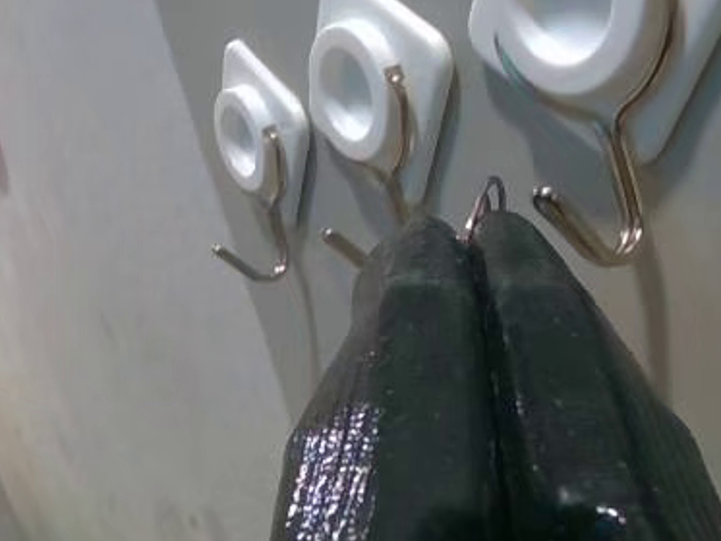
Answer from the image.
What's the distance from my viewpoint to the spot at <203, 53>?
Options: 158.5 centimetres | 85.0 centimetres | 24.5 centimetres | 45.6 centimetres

24.5 centimetres

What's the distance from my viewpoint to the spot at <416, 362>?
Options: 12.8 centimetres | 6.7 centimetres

6.7 centimetres

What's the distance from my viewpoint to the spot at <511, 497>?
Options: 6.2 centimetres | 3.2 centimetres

6.2 centimetres

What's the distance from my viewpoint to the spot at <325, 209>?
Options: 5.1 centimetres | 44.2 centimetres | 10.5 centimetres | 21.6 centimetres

21.6 centimetres

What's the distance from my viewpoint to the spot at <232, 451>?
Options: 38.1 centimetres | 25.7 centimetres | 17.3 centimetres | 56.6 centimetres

38.1 centimetres

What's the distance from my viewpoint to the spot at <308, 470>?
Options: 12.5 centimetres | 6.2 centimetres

6.2 centimetres

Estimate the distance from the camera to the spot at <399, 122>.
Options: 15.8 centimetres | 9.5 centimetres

15.8 centimetres

